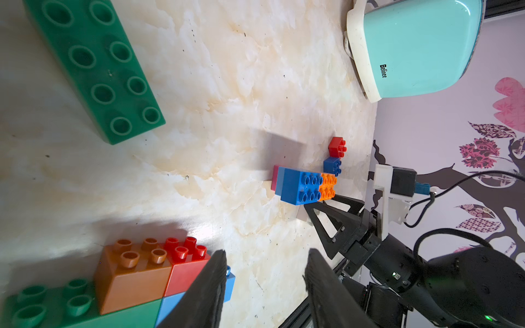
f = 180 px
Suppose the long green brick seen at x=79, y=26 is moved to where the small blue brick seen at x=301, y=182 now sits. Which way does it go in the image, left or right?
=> right
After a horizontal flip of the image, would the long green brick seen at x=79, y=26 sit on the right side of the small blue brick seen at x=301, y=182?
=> yes
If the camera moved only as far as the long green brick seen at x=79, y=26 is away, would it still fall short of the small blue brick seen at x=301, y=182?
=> yes
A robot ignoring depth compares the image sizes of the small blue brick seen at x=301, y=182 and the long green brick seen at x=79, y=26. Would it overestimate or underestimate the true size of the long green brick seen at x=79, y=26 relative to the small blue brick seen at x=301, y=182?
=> overestimate
